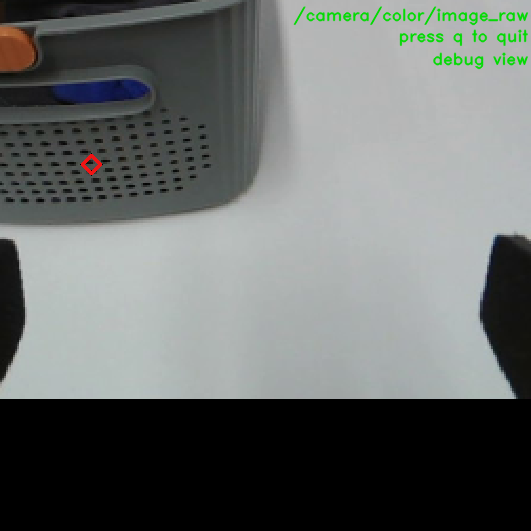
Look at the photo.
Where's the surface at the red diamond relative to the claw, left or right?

left

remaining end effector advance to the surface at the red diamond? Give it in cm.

around 22.9cm

